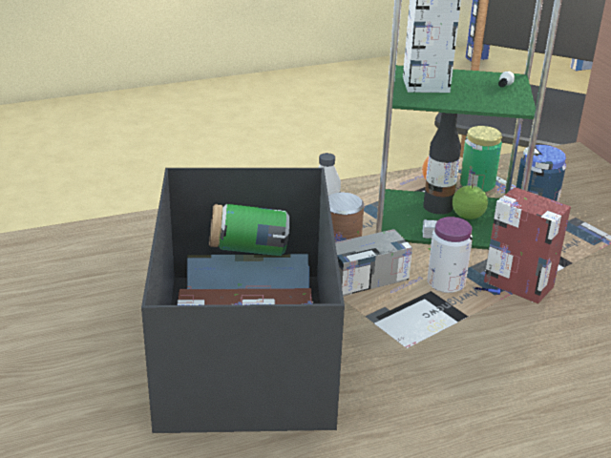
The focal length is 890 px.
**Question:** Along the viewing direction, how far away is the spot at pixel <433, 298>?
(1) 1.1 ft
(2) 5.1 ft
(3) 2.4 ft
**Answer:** (2)

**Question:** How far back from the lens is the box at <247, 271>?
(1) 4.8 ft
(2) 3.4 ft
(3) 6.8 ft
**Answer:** (1)

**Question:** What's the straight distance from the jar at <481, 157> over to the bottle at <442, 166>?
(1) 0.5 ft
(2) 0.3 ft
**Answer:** (1)

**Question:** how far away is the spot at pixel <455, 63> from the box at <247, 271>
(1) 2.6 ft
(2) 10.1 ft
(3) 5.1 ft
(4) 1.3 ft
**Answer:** (2)

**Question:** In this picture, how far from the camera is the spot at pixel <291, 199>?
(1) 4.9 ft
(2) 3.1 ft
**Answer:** (1)

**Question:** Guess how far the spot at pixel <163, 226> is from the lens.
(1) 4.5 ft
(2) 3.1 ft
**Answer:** (1)

